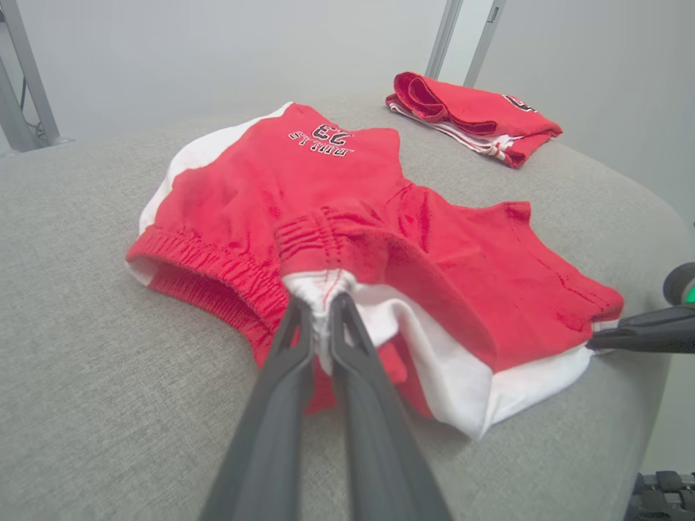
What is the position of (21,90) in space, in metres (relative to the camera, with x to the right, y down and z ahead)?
(-0.466, -0.246, 0.475)

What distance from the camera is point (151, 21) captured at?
1.775 feet

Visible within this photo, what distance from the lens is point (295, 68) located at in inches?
30.05

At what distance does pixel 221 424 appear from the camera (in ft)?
0.478

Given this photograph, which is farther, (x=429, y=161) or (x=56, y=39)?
(x=56, y=39)

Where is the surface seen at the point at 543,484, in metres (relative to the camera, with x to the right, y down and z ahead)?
(0.091, 0.104, 0.162)

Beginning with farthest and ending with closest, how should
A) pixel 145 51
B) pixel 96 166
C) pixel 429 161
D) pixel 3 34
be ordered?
1. pixel 145 51
2. pixel 3 34
3. pixel 429 161
4. pixel 96 166

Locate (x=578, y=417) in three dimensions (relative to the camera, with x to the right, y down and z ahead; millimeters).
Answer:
(125, 85, 193)

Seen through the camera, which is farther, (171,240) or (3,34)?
(3,34)

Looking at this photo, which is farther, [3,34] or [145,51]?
[145,51]

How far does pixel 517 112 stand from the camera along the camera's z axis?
1.593ft

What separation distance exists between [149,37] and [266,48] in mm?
218

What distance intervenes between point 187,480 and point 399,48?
3.401ft

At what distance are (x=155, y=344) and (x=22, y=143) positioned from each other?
573 mm

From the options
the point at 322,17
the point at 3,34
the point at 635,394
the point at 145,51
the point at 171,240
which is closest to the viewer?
the point at 171,240

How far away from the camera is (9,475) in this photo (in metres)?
0.116

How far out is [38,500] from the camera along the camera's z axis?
11.3 centimetres

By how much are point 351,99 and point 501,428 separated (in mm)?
443

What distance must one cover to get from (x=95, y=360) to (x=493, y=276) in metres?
0.234

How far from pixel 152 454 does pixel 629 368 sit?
0.889ft

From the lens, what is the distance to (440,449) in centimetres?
16.1

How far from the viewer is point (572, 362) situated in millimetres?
215

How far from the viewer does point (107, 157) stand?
0.294 m
